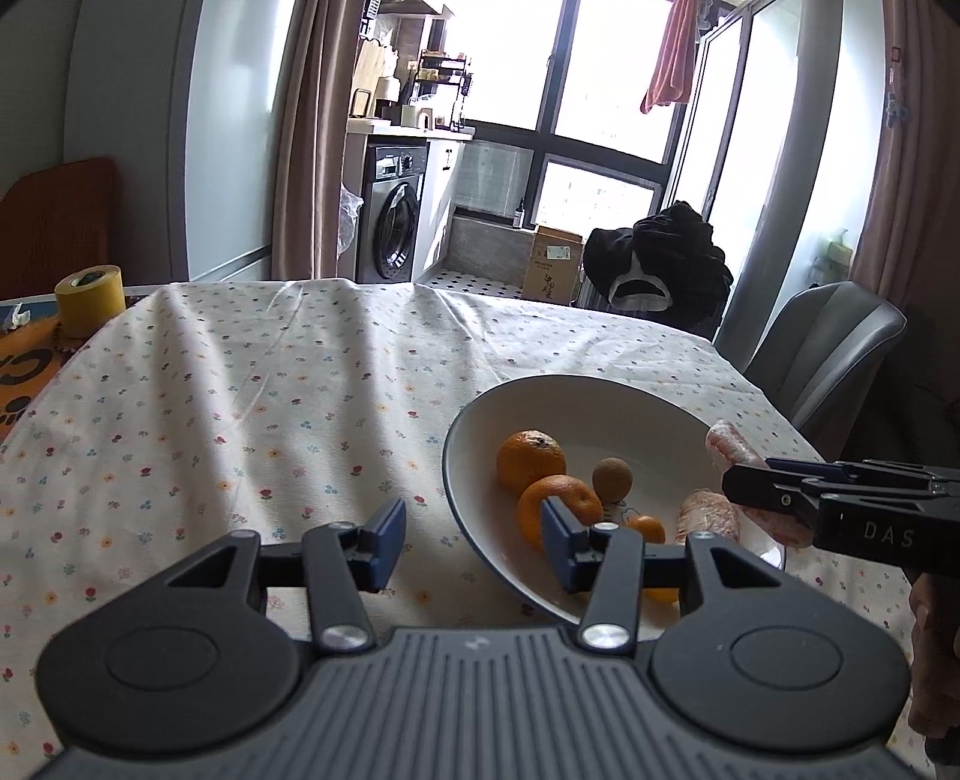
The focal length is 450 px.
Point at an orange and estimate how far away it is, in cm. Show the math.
Position in the image: (528, 456)
Opposite edges: (497, 474), (558, 444)
Size in pixels = √((558 − 497)² + (474 − 444)²) = 68 px
Real size ≈ 3.8 cm
Distance from the camera = focal length × real size / size in pixels = 450 × 3.8 / 68 = 25.1 cm
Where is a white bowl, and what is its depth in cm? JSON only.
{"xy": [598, 418], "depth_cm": 30.5}
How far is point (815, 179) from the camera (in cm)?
87.6
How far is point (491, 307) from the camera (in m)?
0.496
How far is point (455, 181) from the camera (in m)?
2.558
